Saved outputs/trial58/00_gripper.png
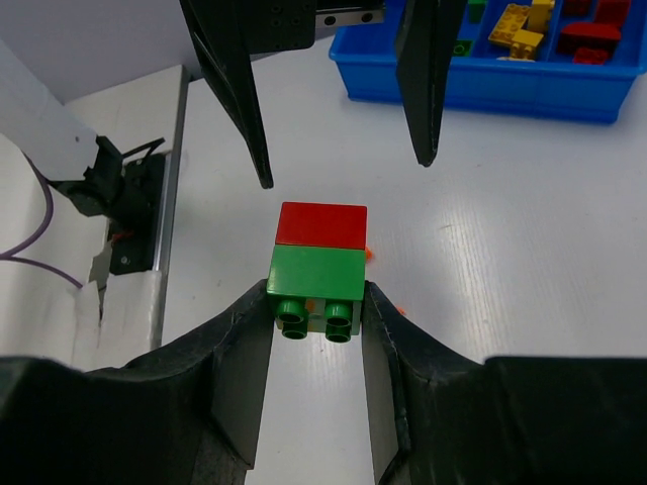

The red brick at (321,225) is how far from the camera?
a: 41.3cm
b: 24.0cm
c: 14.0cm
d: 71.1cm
c
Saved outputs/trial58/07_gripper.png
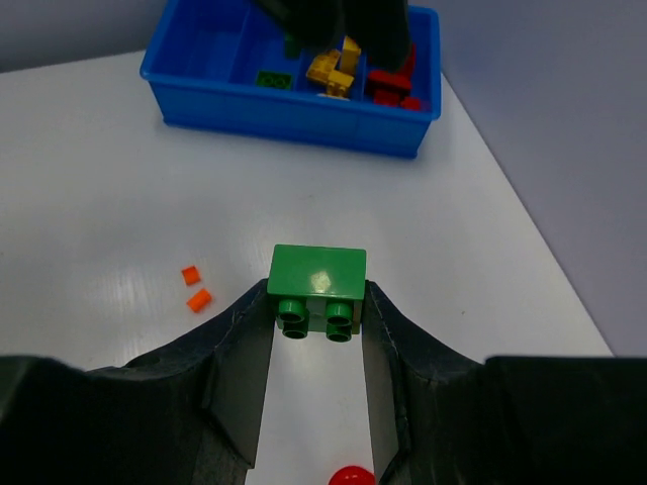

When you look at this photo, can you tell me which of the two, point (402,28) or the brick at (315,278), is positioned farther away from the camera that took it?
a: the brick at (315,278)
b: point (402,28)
b
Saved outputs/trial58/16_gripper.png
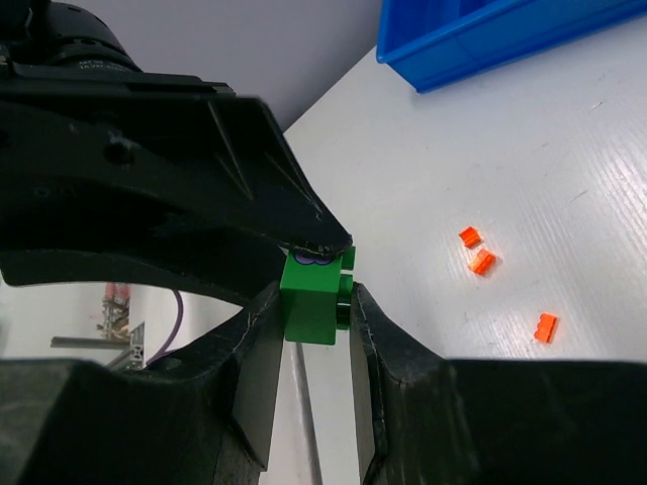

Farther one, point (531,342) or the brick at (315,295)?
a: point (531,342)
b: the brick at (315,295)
a
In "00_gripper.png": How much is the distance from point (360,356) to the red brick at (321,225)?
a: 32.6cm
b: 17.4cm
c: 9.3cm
a
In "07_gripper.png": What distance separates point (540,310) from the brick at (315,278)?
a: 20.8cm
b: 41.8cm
b
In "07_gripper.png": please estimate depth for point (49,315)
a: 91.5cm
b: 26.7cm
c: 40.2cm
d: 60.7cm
c
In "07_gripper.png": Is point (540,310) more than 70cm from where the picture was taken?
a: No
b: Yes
a
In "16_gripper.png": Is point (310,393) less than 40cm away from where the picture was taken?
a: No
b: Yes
a
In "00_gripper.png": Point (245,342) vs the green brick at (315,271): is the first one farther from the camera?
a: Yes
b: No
b
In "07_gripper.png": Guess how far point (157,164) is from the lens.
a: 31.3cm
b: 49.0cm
b
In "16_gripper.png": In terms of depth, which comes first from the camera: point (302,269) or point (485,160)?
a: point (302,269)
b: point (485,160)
a
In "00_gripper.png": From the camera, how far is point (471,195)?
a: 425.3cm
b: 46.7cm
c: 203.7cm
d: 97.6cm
b
